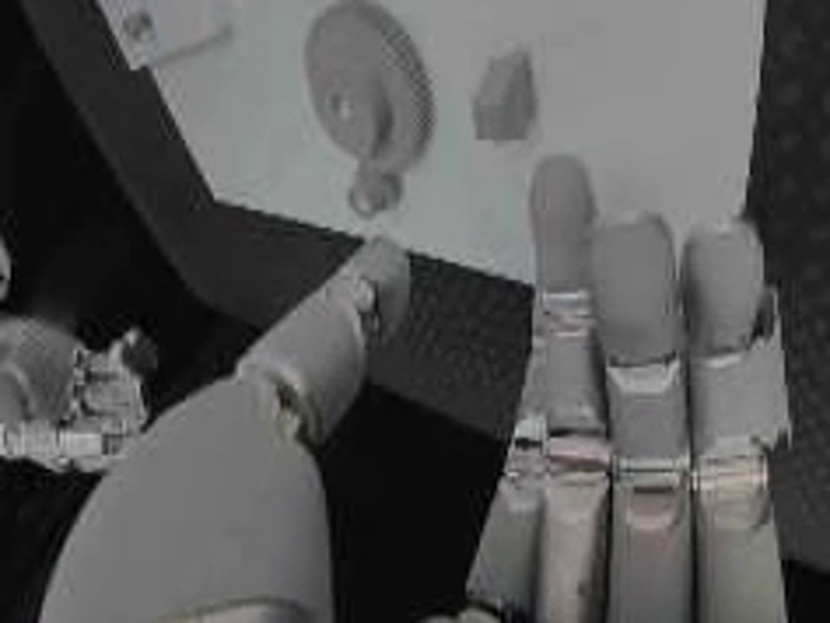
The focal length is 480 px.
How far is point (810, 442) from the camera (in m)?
0.167
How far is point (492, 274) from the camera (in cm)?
23.2
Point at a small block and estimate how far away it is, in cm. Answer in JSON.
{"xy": [509, 92], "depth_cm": 13.7}
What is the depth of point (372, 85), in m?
0.168
